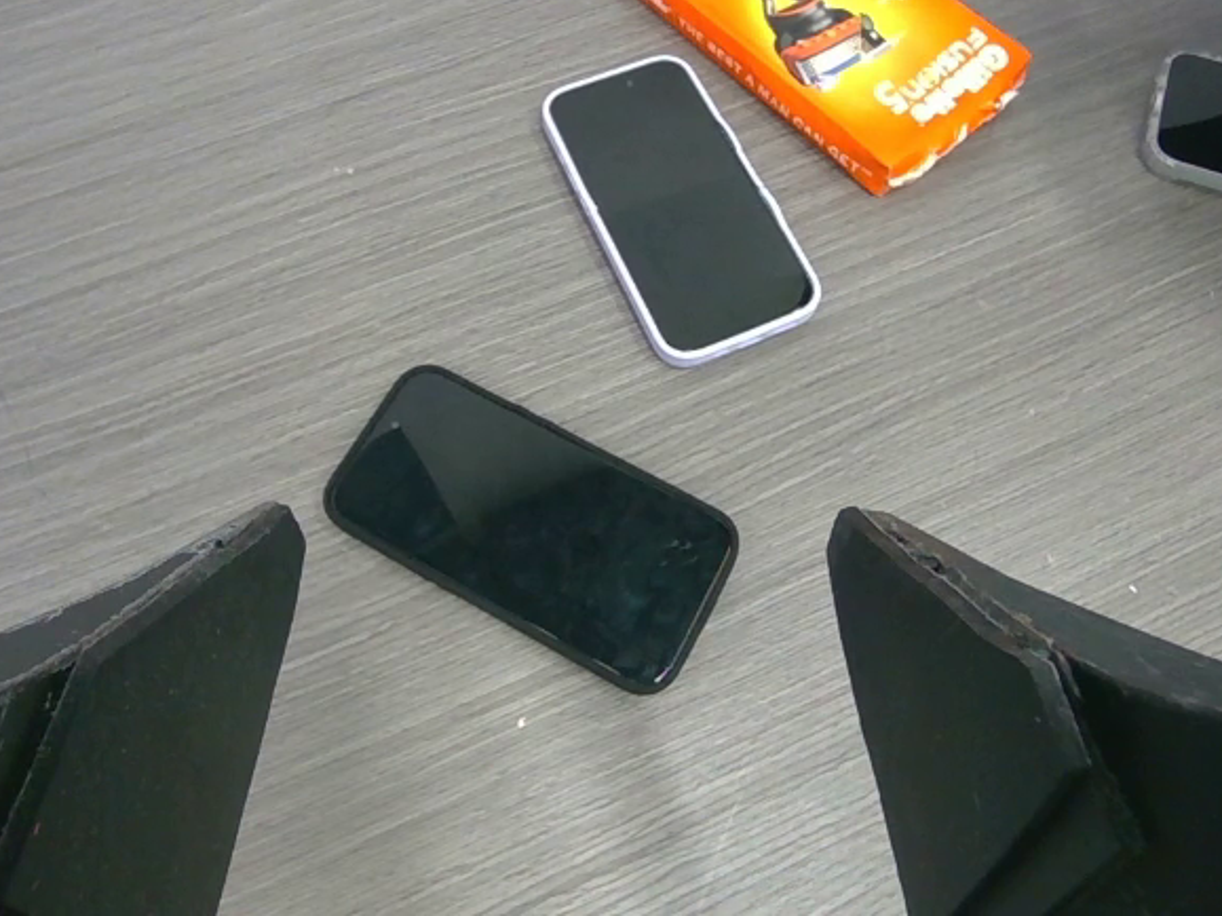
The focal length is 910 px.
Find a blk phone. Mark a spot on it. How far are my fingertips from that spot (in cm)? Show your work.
Where the fingertips would meet: pixel (575, 524), depth ≈ 14.9 cm
Blk phone: pixel (480, 494), depth ≈ 35.2 cm
Ahead = object depth − fingertip depth = 35.2 − 14.9 = 20.3 cm
Right of the fingertips ≈ -4.1 cm
Down from the fingertips ≈ 1.4 cm
Total distance = √(ahead² + right² + down²) = √(20.3² + (-4.1)² + 1.4²) = 20.8 cm
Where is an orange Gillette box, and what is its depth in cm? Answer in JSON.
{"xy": [876, 62], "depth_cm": 42.2}
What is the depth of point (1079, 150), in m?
0.43
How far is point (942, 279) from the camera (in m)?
0.40
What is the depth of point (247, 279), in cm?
39.8
